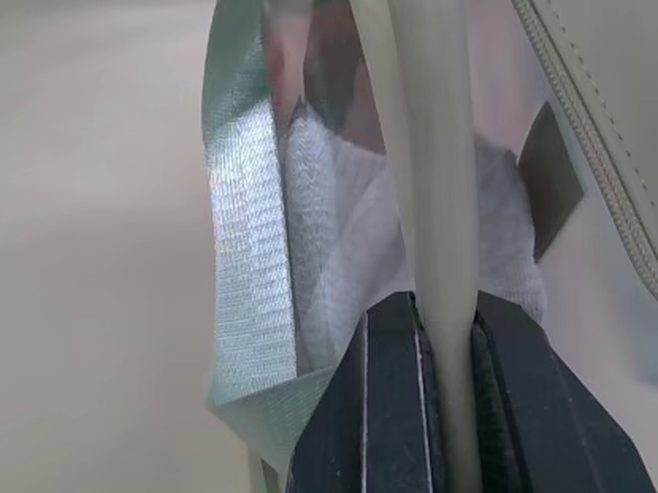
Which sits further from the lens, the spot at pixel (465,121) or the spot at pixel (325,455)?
the spot at pixel (465,121)
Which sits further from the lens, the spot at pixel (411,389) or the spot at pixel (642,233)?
the spot at pixel (642,233)
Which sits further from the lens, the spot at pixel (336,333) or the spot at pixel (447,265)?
the spot at pixel (336,333)
